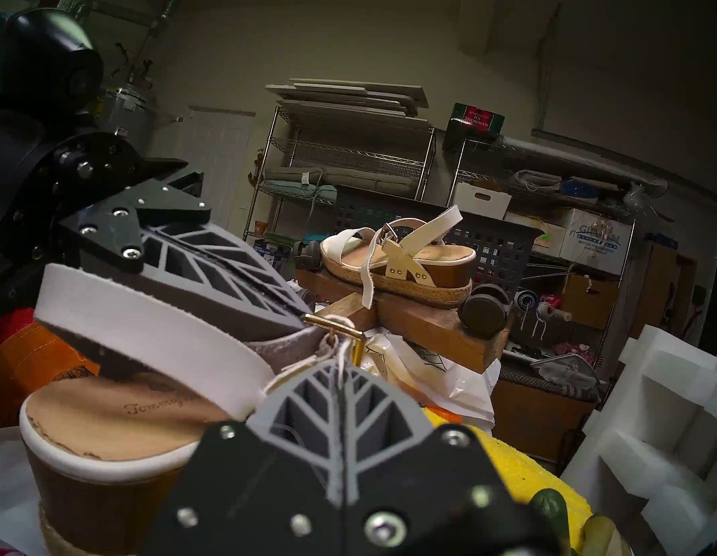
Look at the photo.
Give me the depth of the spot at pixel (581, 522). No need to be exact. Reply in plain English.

Estimated at 19 cm.

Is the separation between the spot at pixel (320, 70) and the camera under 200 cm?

Nope.

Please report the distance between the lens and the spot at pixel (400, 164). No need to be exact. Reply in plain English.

Somewhere near 236 cm.

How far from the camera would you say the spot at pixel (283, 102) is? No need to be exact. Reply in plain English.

The spot at pixel (283, 102) sits about 237 cm away.

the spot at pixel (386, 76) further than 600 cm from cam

Nope.

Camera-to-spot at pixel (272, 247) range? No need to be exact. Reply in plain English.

About 253 cm from the camera.

